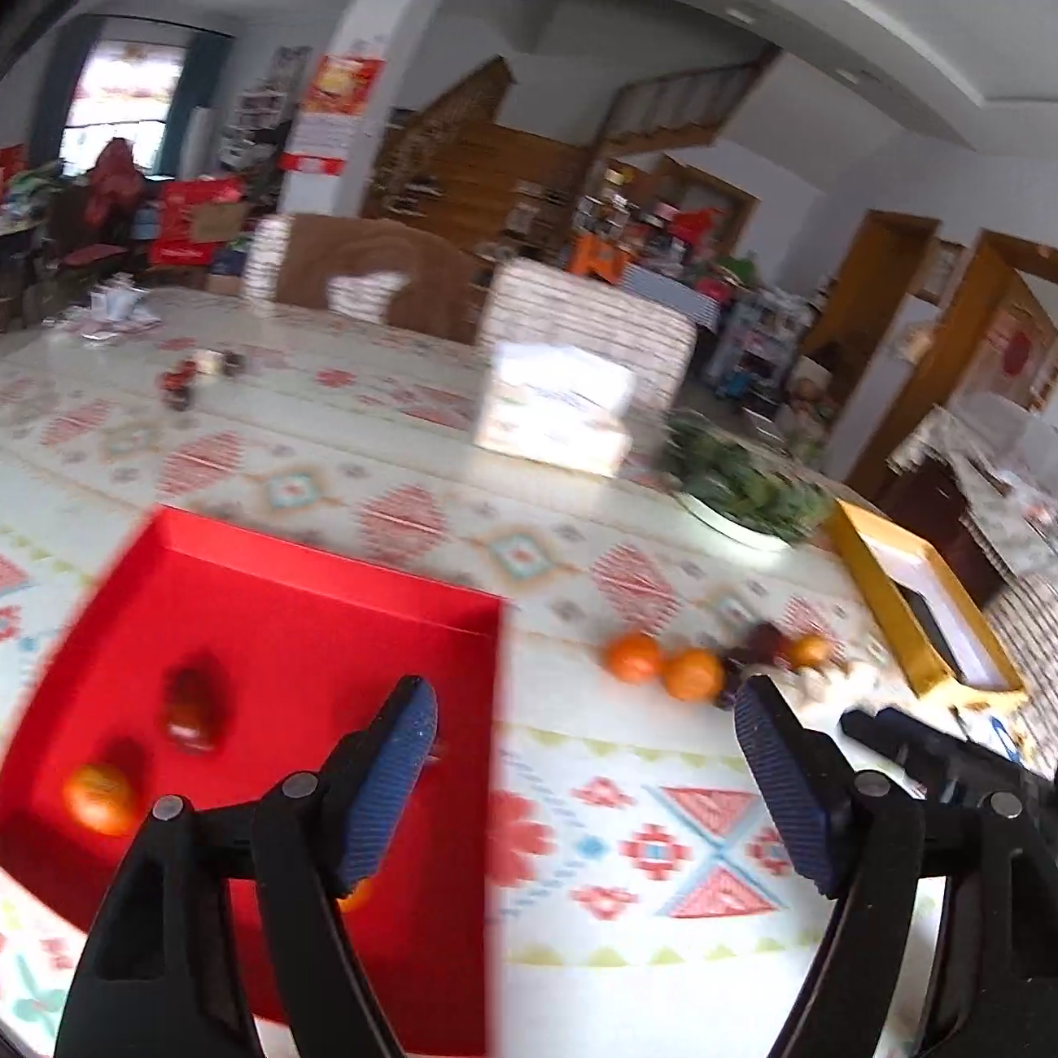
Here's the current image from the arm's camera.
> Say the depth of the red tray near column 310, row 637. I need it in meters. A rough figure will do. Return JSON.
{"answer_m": 0.24}
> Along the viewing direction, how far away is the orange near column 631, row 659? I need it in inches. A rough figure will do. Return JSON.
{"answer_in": 12}
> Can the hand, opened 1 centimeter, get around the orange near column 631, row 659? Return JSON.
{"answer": false}
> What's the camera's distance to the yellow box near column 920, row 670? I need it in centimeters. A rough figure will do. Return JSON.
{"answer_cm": 41}
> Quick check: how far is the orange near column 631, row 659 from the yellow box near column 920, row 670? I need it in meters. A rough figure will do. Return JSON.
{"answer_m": 0.33}
